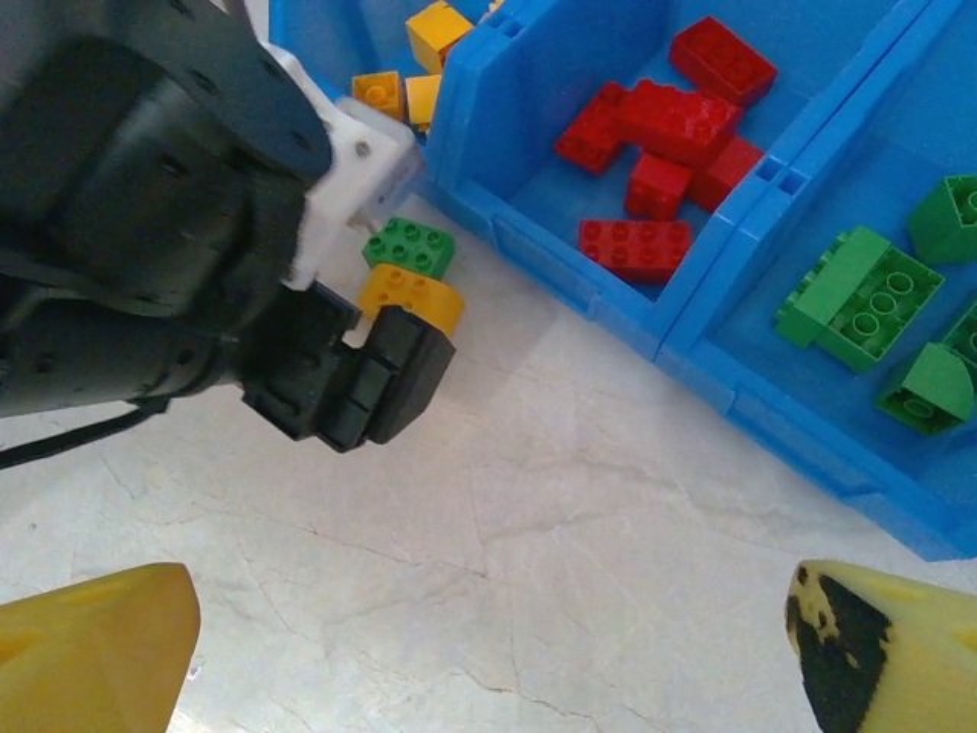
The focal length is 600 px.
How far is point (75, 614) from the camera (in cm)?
7.3
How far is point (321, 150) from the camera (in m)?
0.159
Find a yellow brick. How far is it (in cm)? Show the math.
Pixel: (429, 298)
Edge pixels: (367, 287), (458, 317)
Span in pixels = √((458 − 367)² + (317 − 287)²) = 96 px
True span ≈ 5.8 cm
Depth = focal length × true span / span in pixels = 600 × 5.8 / 96 = 36.2 cm
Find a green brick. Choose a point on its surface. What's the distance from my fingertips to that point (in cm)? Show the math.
Where the fingertips would meet: pixel (491, 594), depth ≈ 9.3 cm
Green brick: pixel (419, 248), depth ≈ 36.8 cm
Forward = object depth − fingertip depth = 36.8 − 9.3 = 27.5 cm
Right of the fingertips ≈ -4.0 cm
Down from the fingertips ≈ -10.9 cm
Straight-line distance = √(forward² + right² + down²) = √(27.5² + (-4.0)² + (-10.9)²) = 29.9 cm
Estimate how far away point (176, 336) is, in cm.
18.9
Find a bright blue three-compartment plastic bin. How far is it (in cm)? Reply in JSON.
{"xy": [877, 151], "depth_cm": 36.8}
